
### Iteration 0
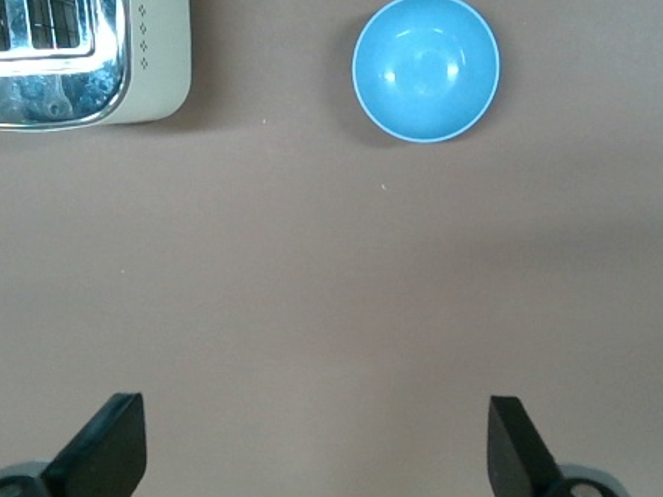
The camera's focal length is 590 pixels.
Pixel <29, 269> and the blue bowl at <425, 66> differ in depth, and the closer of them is the blue bowl at <425, 66>.
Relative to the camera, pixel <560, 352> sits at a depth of 63.7 cm.
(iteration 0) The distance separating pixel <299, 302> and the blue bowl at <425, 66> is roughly 28.0 cm.

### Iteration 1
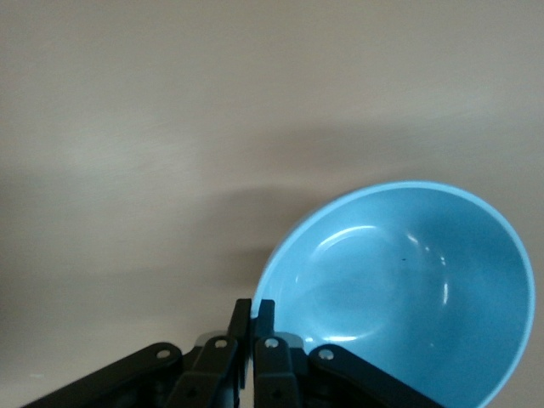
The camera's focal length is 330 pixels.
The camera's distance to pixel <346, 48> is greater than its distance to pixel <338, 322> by 3.4 cm.

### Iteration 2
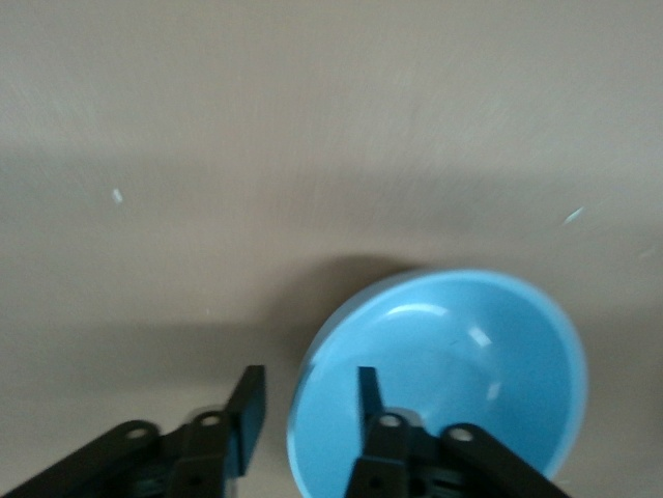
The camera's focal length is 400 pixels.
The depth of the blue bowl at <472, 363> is 20.1 cm.
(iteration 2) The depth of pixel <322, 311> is 20.1 cm.
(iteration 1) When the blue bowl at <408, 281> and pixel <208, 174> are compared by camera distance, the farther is pixel <208, 174>.
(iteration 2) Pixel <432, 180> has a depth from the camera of 19.6 cm.
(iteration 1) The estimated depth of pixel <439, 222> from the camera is 16.7 cm.
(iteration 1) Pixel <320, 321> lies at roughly 18.8 cm from the camera.
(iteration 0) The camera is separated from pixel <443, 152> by 59.5 cm.
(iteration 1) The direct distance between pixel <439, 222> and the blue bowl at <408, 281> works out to 4.0 cm.
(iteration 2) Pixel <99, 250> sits 17.6 cm from the camera.
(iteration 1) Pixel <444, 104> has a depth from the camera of 23.3 cm.
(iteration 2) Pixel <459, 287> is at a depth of 18.5 cm.
